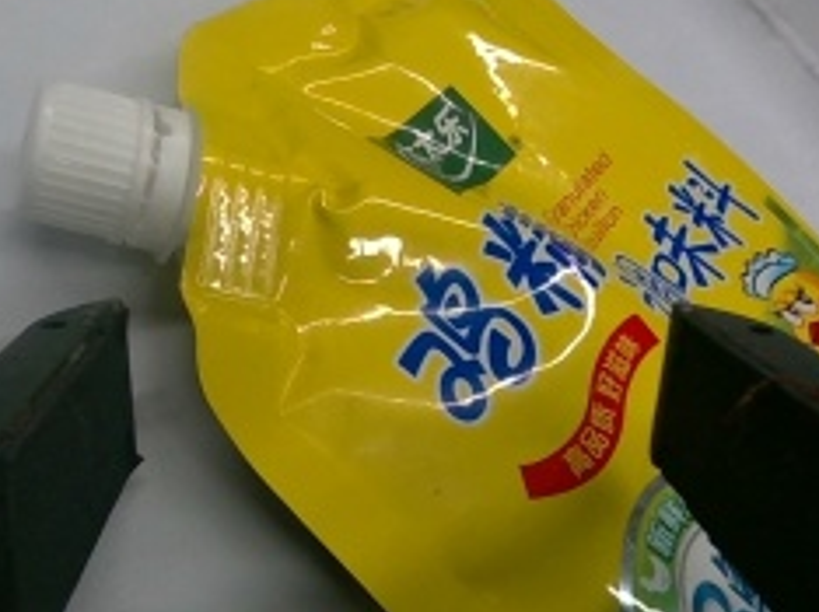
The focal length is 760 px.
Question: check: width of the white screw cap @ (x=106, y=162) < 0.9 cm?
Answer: No.

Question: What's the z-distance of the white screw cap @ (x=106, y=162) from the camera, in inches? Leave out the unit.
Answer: 4.0

